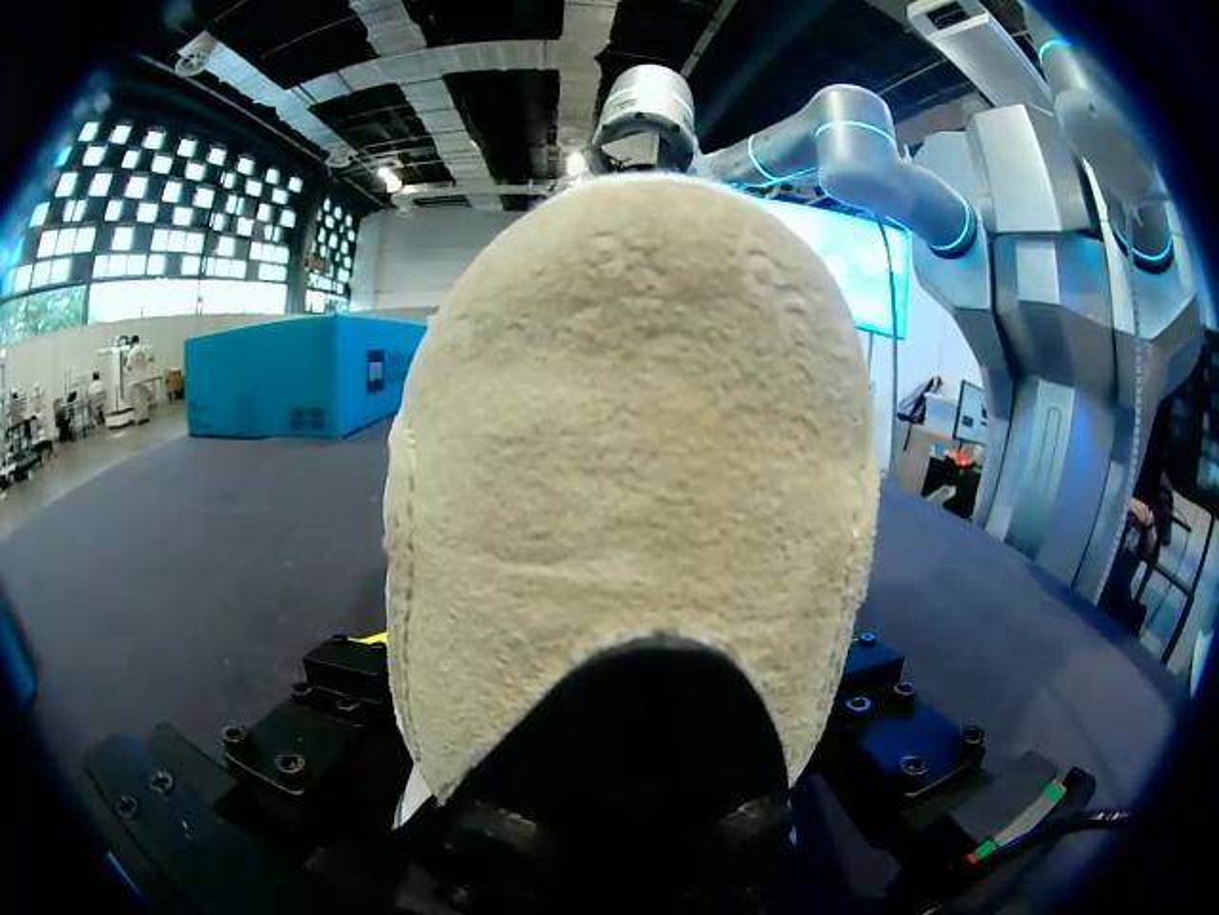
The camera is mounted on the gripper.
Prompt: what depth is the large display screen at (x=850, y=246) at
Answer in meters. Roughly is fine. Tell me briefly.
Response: The z-distance from the camera to the large display screen at (x=850, y=246) is 1.60 meters.

